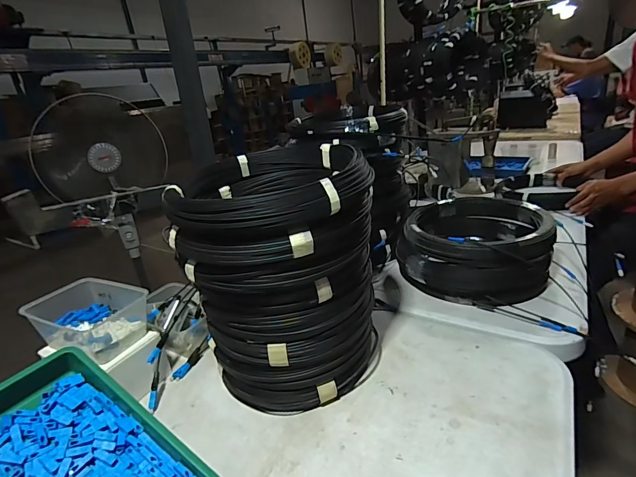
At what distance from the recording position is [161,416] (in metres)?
0.56

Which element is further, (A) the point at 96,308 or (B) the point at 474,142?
(B) the point at 474,142

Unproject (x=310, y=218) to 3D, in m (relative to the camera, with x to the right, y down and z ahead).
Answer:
(-0.009, -0.023, 0.423)

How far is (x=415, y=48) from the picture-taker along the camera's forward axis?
2.02 m

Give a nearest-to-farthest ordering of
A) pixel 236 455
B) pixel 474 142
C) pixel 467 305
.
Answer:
pixel 236 455, pixel 467 305, pixel 474 142

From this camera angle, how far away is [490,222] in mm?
891

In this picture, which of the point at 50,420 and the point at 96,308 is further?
the point at 96,308

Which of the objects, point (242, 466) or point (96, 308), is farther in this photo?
point (96, 308)

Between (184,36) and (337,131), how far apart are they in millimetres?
365

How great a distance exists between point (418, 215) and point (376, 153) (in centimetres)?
18.1

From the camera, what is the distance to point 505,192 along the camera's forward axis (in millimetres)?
1216

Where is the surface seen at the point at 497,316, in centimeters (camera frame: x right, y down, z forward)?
(33.2, 14.4, 68.7)

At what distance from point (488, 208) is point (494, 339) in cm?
37.7

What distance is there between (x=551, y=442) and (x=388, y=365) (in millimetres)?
229

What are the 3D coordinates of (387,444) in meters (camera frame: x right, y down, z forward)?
(0.089, 0.264, 0.477)

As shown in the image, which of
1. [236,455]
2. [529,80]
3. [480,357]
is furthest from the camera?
[529,80]

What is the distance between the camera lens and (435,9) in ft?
6.39

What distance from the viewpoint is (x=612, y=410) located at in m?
1.30

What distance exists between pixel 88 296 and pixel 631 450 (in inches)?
62.95

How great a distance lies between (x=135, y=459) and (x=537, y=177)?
1446 millimetres

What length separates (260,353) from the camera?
1.633 ft

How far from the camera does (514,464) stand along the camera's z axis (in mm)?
431

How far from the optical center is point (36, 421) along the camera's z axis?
0.44 meters
